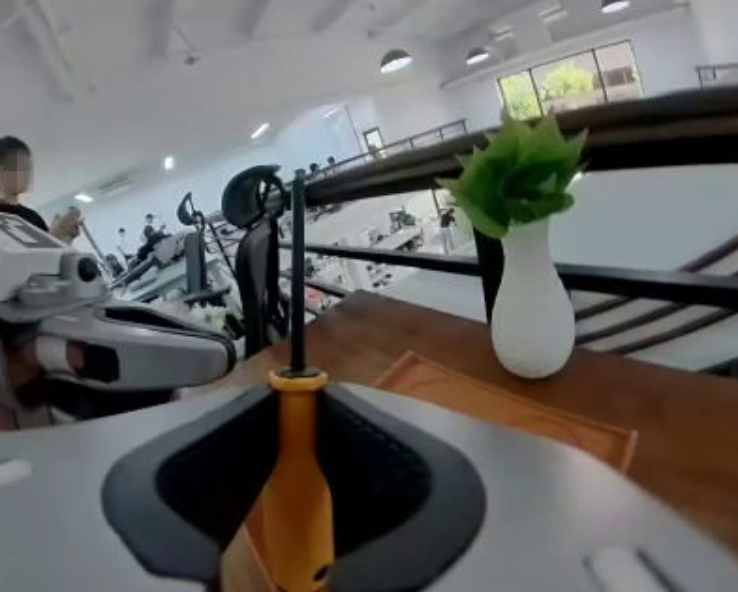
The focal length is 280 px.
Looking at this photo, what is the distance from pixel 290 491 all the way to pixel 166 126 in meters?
5.347

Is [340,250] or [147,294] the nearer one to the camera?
[340,250]

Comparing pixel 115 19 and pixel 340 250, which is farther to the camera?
pixel 115 19

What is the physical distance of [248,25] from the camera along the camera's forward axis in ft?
9.881

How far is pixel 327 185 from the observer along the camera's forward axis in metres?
0.702

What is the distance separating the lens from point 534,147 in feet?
0.767

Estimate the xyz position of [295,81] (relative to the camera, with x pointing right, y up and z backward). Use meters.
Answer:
(-1.186, 3.921, -4.210)

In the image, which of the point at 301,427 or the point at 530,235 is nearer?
the point at 301,427

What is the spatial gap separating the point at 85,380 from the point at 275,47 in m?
5.688

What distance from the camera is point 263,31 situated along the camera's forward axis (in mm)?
3249

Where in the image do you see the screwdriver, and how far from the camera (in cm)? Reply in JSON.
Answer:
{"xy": [303, 498], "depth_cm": 11.0}

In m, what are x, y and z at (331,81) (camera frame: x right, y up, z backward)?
(-0.554, 4.128, -4.572)

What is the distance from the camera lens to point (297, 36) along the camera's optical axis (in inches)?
144.87

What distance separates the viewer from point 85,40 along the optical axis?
4.605 ft

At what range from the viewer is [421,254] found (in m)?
0.655

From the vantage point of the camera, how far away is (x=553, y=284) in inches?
12.25

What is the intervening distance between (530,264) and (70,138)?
5536 mm

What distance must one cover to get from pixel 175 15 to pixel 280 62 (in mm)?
2249
